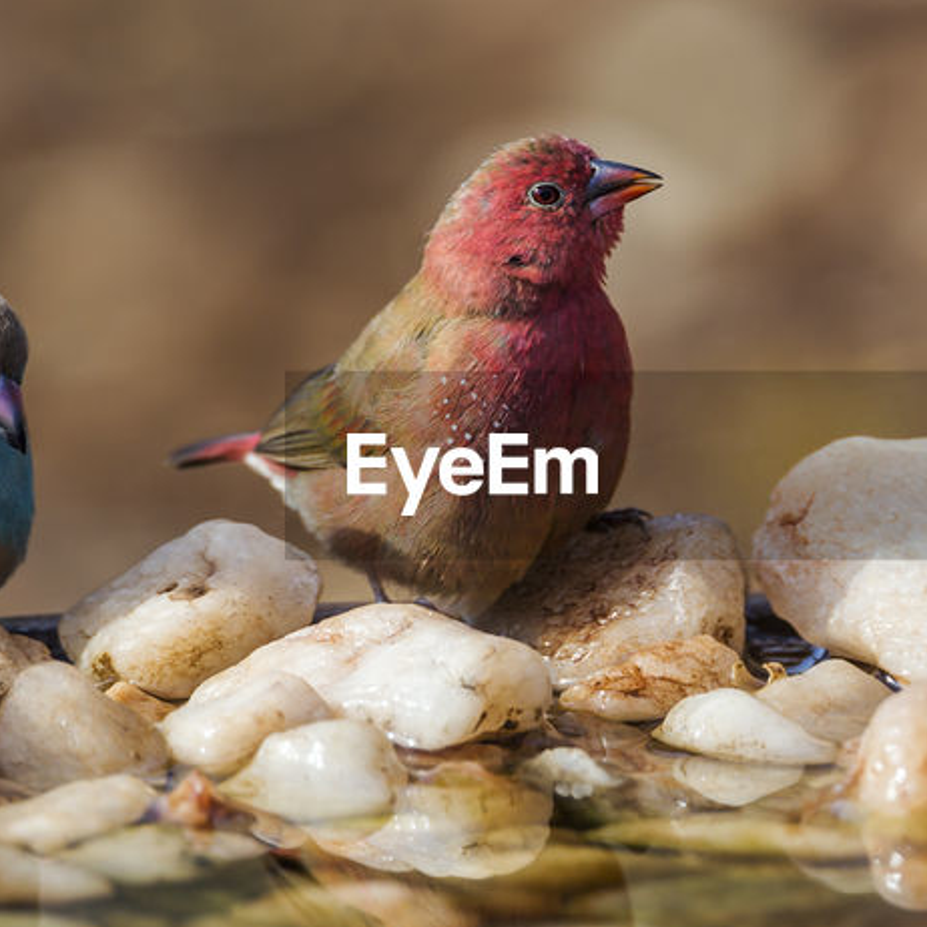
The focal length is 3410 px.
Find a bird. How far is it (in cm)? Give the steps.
Location: (470, 380)
Endpoints: (358, 566), (604, 165)
Apparent size = √((604 − 358)² + (566 − 165)²) = 470 px
Actual size ≈ 8.1 cm
Depth = focal length × actual size / apparent size = 3410 × 8.1 / 470 = 58.8 cm
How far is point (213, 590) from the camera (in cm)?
58.1
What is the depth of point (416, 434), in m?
0.581
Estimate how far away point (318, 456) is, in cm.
60.6
